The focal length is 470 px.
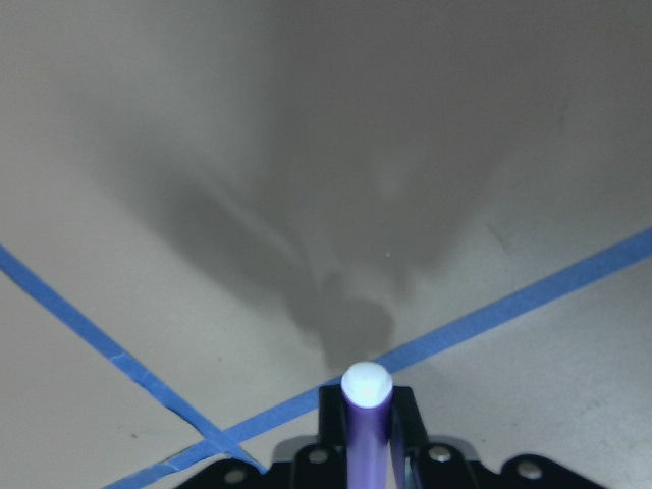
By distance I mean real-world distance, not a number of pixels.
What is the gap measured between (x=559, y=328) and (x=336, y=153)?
97 mm

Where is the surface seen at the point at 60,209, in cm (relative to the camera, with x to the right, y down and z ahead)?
(-8.5, -1.2, 15.0)

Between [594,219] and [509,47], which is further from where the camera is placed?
[594,219]

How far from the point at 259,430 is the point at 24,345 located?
0.097 m

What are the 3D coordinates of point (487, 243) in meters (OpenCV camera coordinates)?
(0.049, -0.001, 0.146)

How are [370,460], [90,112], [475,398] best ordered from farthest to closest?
1. [475,398]
2. [90,112]
3. [370,460]

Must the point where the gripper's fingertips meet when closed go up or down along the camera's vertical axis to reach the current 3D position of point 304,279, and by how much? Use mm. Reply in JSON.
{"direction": "up", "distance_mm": 46}

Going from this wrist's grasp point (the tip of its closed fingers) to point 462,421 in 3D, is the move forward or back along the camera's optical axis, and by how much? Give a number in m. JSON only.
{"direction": "forward", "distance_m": 0.026}

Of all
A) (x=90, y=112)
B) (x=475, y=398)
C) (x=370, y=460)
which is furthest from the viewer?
(x=475, y=398)

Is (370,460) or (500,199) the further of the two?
(500,199)

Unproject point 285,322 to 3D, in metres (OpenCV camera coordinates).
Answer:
(-0.015, 0.027, 0.167)

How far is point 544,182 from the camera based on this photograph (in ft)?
0.442

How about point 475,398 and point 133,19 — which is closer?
point 133,19

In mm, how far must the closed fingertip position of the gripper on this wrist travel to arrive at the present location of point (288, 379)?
35

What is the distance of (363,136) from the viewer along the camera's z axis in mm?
131

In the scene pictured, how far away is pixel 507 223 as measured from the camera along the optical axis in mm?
142

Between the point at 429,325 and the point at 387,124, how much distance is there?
72mm

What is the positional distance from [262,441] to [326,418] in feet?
0.268

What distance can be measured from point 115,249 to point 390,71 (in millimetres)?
104

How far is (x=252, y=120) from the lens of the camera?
131 millimetres

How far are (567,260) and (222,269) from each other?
11.0cm

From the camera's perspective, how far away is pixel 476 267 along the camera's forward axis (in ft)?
0.494

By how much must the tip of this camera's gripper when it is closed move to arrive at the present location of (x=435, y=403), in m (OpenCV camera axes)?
(0.029, 0.004, 0.023)

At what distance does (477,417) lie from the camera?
0.185 metres

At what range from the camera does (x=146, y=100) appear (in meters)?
0.130

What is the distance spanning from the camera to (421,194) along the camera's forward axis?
0.139m

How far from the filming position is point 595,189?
0.135m
